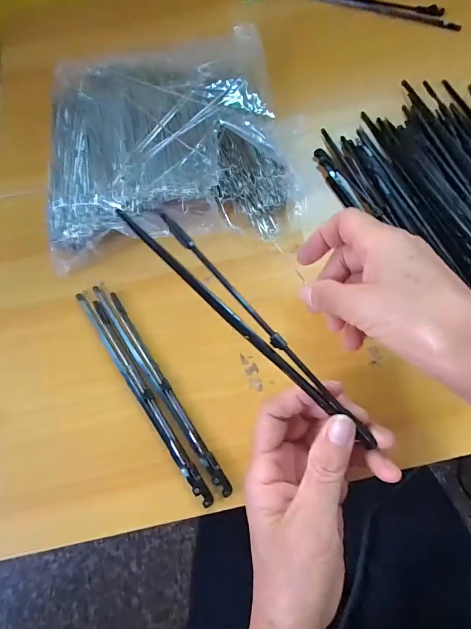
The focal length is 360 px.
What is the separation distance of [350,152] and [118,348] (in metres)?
0.27

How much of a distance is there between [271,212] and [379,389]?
16.4cm

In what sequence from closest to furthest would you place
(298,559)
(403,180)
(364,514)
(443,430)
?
(298,559)
(443,430)
(403,180)
(364,514)

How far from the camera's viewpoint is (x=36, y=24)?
16.50 inches

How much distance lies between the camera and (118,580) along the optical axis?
0.67 metres

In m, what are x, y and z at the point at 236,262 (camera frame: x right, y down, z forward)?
(0.000, -0.042, 0.289)

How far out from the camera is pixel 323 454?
0.650 feet

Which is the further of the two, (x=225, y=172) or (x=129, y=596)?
(x=129, y=596)

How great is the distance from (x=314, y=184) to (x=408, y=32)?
217 millimetres

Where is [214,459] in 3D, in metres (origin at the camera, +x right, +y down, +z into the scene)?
(-0.015, 0.100, 0.245)

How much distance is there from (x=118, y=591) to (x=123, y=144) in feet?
2.49

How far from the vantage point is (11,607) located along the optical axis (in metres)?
0.66

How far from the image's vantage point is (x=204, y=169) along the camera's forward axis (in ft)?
0.98

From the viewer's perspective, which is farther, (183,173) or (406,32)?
(406,32)

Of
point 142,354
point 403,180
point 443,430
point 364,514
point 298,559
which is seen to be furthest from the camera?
point 364,514

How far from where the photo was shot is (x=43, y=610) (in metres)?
0.65

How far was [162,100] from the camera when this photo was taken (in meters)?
0.33

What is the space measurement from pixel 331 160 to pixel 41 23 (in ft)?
1.28

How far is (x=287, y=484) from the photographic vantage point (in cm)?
20.6

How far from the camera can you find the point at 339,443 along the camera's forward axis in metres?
0.20

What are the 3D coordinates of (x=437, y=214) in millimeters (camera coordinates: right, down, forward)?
(163, -81, 289)

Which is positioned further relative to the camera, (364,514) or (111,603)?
(111,603)

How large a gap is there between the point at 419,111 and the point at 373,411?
0.28 metres
